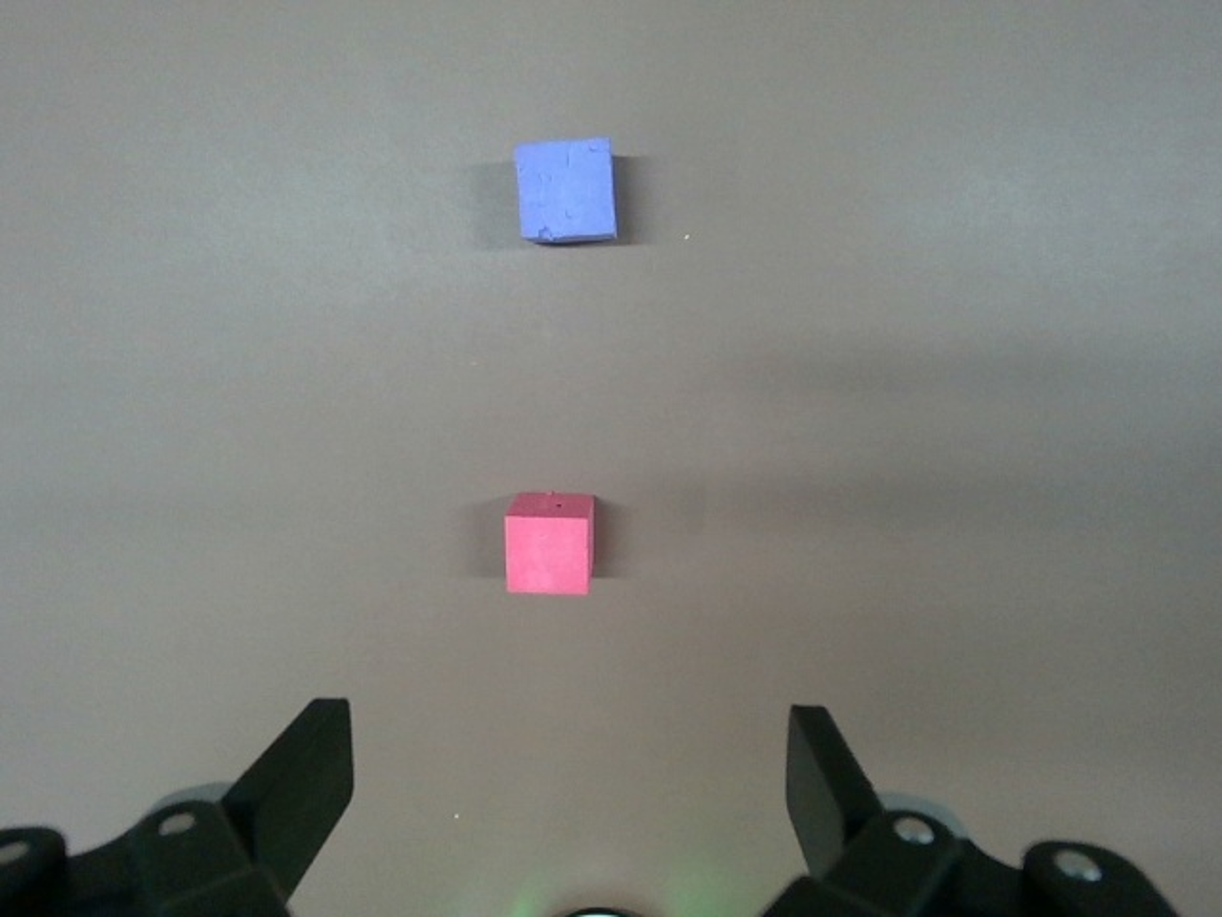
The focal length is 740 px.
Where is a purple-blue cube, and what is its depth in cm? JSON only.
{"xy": [566, 180], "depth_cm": 47.4}
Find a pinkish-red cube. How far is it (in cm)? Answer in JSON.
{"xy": [548, 526], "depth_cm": 53.2}
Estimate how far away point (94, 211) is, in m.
0.539
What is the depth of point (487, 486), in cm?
58.2
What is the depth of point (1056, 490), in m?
0.569
